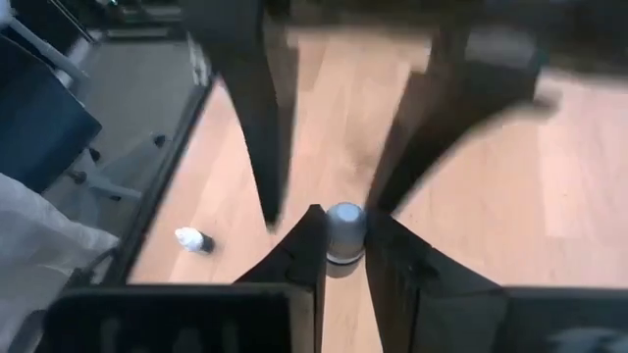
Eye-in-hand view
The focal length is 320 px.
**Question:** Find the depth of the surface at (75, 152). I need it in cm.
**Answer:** 98.9 centimetres

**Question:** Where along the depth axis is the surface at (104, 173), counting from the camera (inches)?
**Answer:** 55.3 inches

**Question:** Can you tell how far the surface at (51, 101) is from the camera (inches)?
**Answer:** 39.4 inches

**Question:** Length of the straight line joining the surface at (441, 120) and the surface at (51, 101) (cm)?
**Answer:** 127.1 centimetres

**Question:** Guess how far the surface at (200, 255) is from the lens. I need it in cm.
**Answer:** 32.0 centimetres

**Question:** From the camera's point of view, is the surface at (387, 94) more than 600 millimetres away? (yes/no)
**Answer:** no

